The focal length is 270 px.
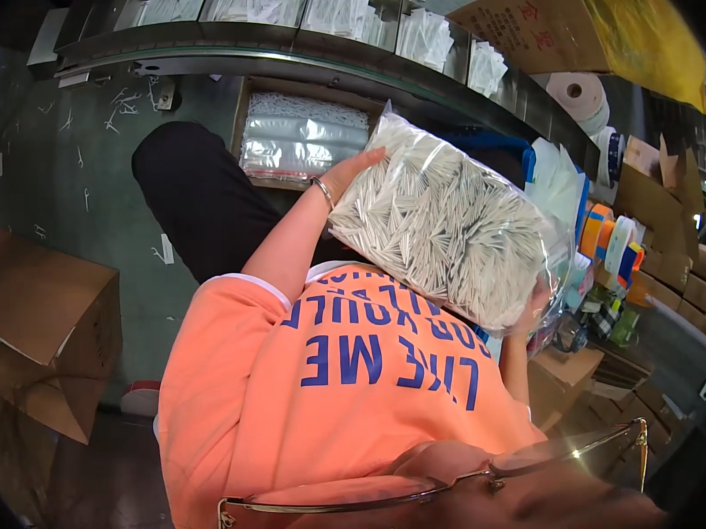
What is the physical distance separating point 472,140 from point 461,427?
0.626 m

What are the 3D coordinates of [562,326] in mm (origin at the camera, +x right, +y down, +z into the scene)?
(827, 248, 813)

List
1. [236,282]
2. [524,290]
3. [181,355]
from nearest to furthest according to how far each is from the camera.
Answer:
[181,355] < [236,282] < [524,290]

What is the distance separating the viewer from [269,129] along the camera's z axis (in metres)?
0.576

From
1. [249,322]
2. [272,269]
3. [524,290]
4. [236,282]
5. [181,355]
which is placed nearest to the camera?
[181,355]

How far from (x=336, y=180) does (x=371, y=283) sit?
0.500ft

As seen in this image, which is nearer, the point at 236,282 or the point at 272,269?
the point at 236,282

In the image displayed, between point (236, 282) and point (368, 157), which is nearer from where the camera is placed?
point (236, 282)

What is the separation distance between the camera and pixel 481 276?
13.56 inches

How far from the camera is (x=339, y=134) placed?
64.3 cm

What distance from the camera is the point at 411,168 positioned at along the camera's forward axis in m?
0.354

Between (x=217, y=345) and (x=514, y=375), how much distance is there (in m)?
0.431

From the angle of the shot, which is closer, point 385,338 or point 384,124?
point 385,338

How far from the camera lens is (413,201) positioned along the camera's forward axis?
36.0 cm

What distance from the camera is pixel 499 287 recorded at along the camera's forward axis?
0.344 m

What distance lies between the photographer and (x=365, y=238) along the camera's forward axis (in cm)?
38.0

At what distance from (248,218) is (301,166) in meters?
0.397

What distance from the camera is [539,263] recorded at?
33.6 centimetres

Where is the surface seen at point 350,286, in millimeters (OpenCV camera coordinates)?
(-3, 28, 354)

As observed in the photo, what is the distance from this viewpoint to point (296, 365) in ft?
0.637

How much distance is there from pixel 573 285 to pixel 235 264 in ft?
3.624

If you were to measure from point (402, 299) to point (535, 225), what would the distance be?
0.215 metres

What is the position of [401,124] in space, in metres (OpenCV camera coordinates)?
(0.069, -0.196, 0.342)
